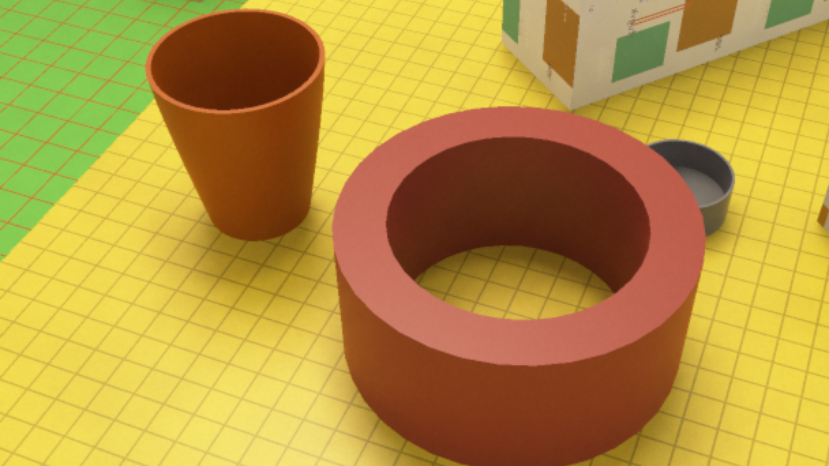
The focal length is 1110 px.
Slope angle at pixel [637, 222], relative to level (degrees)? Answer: Around 90°.
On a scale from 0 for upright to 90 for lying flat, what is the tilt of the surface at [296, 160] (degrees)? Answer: Around 9°.
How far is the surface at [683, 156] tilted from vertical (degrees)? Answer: Around 0°.
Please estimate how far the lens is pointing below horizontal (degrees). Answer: Around 44°.
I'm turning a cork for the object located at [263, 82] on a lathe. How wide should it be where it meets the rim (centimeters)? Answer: Around 5 centimetres.
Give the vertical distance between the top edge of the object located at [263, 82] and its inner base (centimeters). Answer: Around 6 centimetres.
